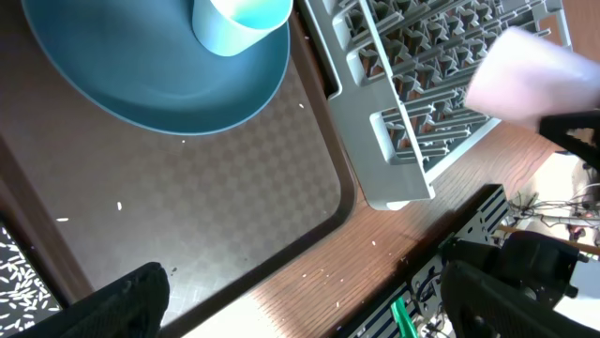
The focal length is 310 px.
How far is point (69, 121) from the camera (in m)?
0.245
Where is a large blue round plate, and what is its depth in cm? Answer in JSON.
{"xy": [122, 46], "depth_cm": 26.5}
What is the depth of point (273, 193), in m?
0.338
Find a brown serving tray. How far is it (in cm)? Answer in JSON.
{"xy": [232, 197], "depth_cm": 31.3}
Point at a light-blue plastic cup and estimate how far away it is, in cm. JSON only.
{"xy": [232, 23], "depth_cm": 22.9}
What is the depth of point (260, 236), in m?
0.328
